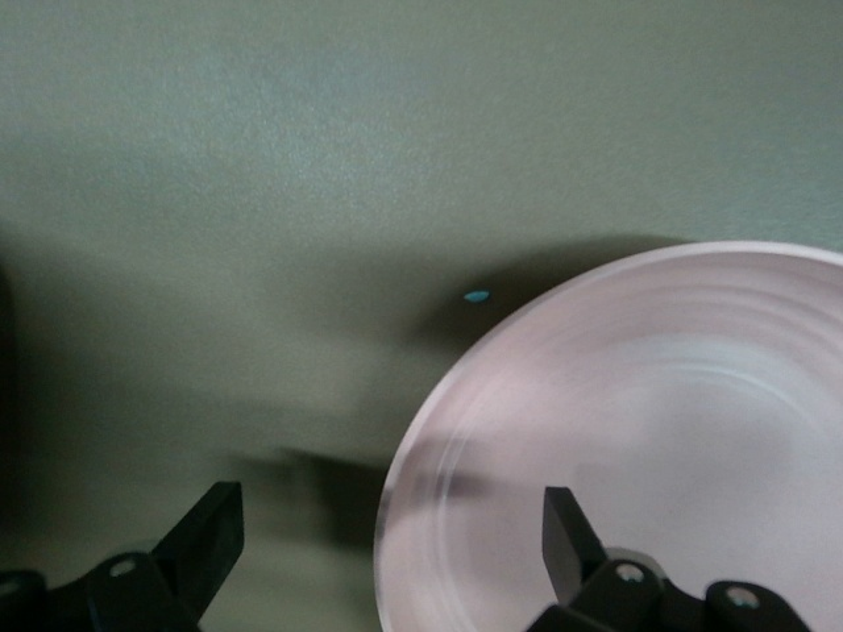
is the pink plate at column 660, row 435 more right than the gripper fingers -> yes
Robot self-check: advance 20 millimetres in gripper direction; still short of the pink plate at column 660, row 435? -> no
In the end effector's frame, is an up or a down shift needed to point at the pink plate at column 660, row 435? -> up
